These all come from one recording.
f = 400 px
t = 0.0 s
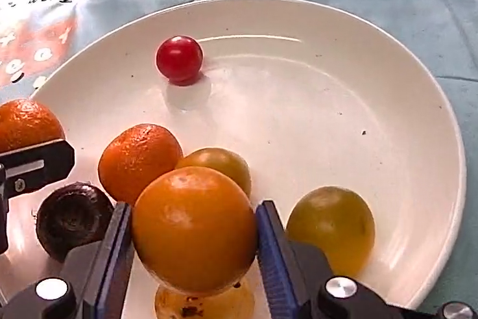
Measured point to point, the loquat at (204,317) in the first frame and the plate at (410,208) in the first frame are 11 centimeters apart.
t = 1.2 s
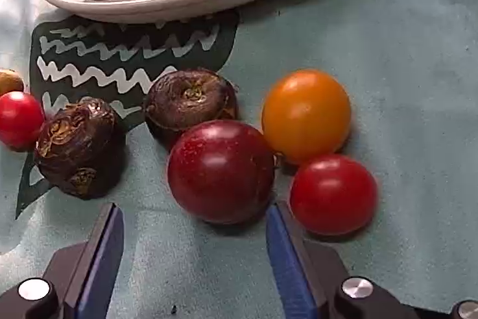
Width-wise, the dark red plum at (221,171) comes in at 4 centimeters.
